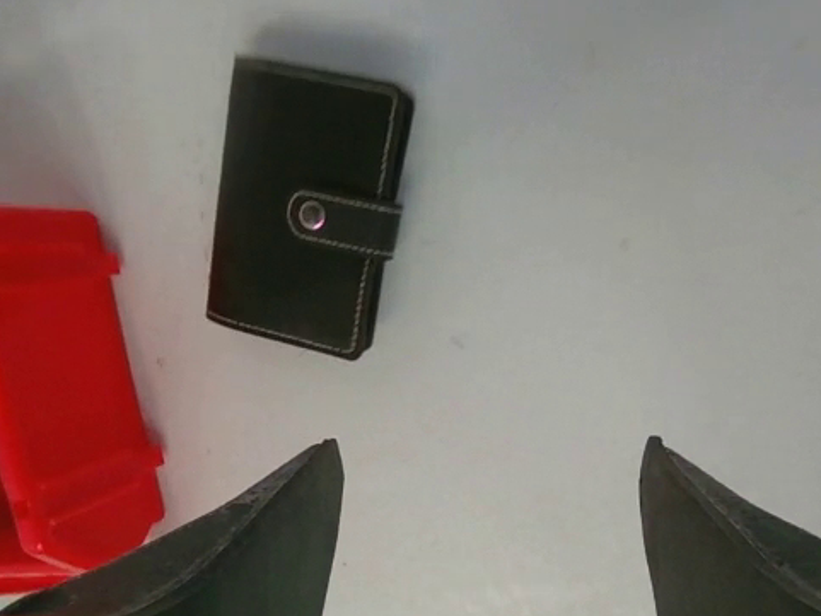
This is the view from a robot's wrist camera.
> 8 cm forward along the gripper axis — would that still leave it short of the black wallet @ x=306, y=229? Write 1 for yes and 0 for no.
1
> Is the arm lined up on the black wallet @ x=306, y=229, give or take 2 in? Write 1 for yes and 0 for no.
0
